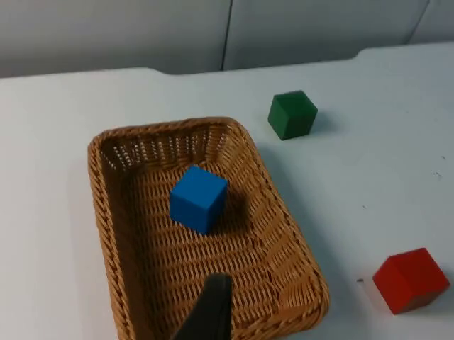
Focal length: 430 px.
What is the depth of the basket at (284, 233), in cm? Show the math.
Actual size: about 20.0 cm
Opposite edges: (102, 250), (291, 216)
Size in pixels = sqrt((291 - 102)^2 + (250 - 216)^2) = 192 px
Depth = focal length * actual size / size in pixels = 430 * 20.0 / 192 = 44.8 cm
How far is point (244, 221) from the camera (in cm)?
53.5
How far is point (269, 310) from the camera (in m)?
0.462
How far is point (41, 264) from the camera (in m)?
0.479
